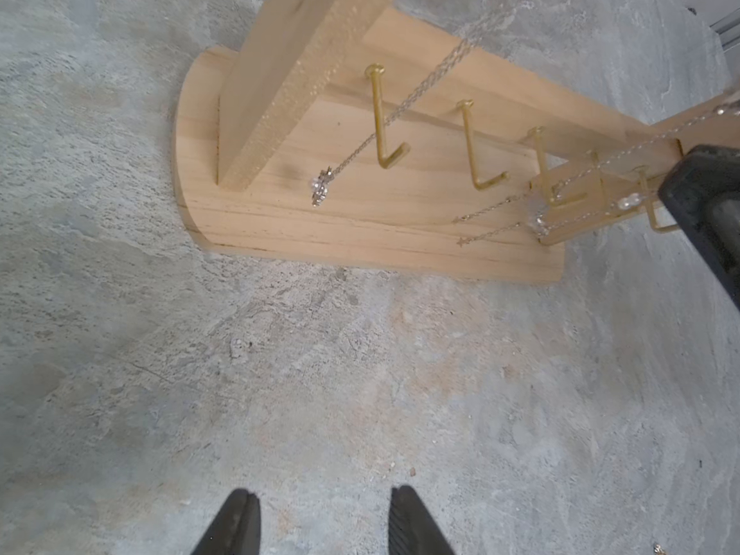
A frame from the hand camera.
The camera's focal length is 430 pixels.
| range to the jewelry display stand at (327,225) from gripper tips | 12.7 cm |
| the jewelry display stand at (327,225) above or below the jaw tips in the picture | above |
